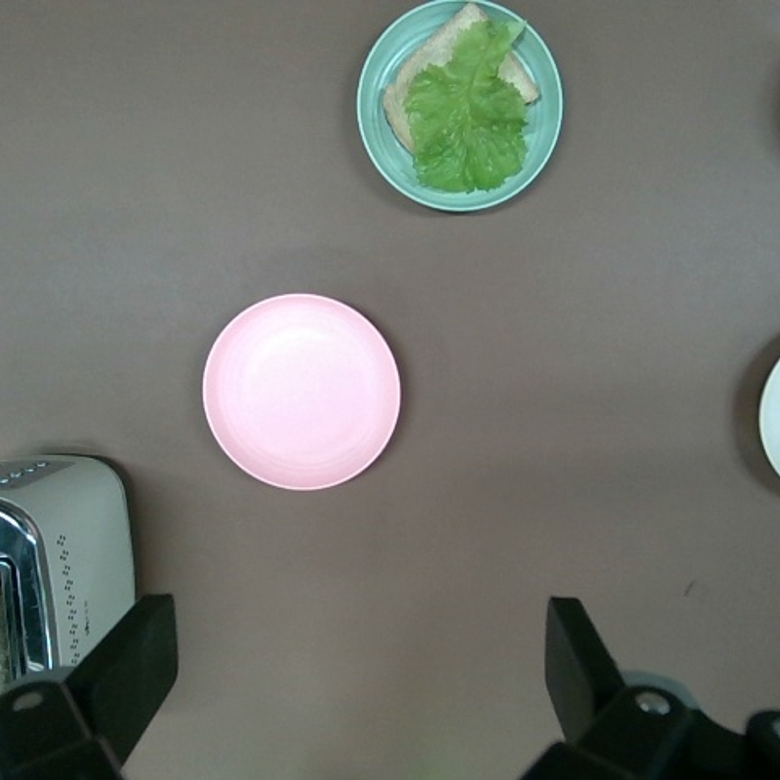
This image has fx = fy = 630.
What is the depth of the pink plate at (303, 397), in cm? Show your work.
True span ≈ 20.2 cm
Edge pixels: (301, 294), (301, 489)
Span in the image = 489 - 294 = 195 px
Distance from the camera = focal length × true span / span in the image = 630 × 20.2 / 195 = 65.3 cm
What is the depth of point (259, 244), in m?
0.643
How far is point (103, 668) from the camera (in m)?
0.118
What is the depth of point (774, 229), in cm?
64.6
